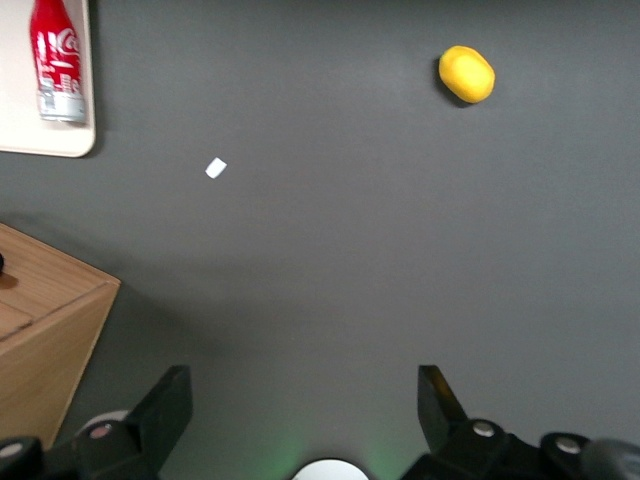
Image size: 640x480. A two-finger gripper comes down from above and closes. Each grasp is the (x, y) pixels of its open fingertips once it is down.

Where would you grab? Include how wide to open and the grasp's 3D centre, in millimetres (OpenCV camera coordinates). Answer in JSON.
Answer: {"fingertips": [[446, 99], [480, 51]], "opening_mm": 73, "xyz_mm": [183, -218, 507]}

